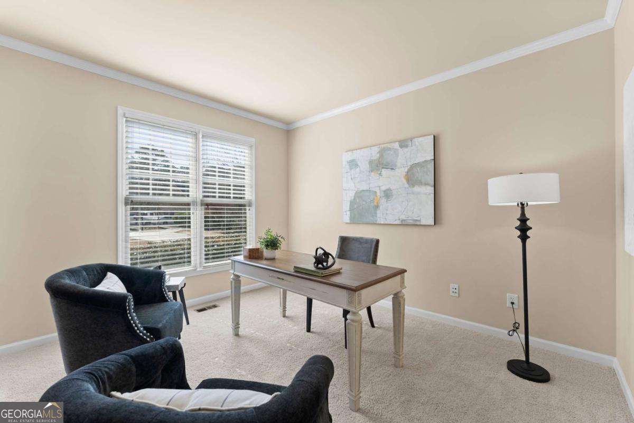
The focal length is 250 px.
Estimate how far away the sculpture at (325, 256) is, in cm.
193.0
